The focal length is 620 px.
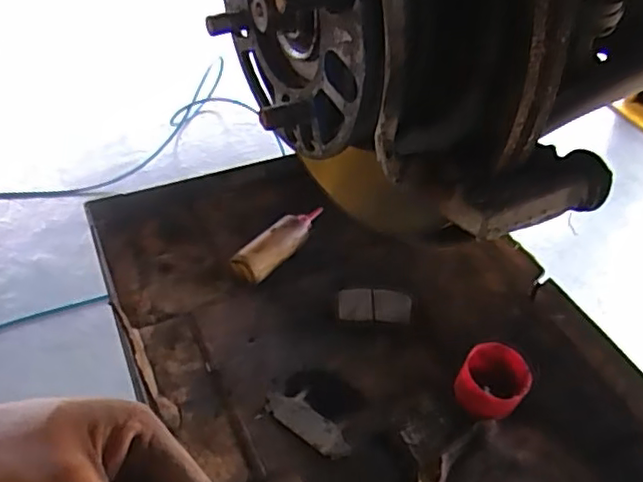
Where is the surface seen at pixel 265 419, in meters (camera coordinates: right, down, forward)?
(-0.055, 0.176, 0.612)

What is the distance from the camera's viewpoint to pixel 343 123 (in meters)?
0.28

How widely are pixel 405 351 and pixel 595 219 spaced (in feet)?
4.34

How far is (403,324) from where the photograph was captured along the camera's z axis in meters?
0.69

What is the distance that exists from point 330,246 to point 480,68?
1.700 ft

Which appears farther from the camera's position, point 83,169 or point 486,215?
point 83,169

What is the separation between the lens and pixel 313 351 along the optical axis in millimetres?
666

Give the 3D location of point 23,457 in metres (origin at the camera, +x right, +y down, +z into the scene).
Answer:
(-0.104, 0.075, 0.216)

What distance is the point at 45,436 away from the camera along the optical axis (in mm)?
225

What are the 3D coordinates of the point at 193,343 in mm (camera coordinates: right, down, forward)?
(-138, 110, 670)

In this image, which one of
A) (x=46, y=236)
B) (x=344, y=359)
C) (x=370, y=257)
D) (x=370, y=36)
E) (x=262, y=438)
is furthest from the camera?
(x=46, y=236)

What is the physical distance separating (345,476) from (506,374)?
183 mm

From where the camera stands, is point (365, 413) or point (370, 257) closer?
point (365, 413)

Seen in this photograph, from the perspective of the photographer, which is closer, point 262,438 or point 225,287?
point 262,438

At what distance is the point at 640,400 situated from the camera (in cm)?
61.4

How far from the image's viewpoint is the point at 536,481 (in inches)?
22.34

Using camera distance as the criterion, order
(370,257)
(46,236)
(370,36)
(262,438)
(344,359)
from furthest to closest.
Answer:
(46,236) > (370,257) > (344,359) > (262,438) > (370,36)

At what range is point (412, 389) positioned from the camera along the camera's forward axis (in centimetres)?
64.5

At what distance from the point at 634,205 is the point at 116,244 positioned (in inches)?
64.06

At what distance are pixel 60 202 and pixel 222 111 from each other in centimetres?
60.1

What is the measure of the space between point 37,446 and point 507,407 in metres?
0.48

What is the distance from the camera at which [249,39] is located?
346 millimetres

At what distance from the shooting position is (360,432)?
612 mm
